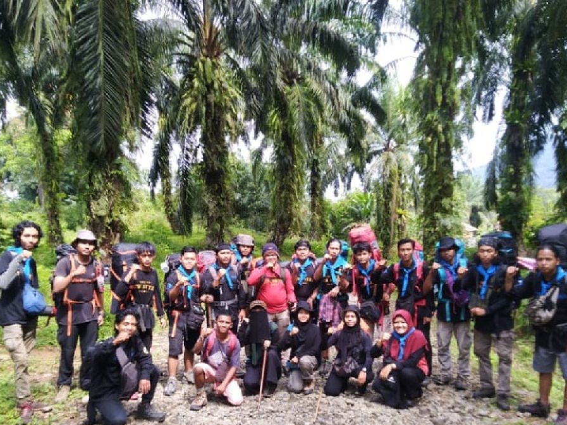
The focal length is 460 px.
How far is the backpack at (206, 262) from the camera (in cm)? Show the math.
Endpoints: (203, 250), (203, 272)
True size ≈ 31.2 cm
Apparent size = 272 − 250 = 22 px
Distance = focal length × true size ÷ apparent size = 460 × 31.2 ÷ 22 = 652.4 cm
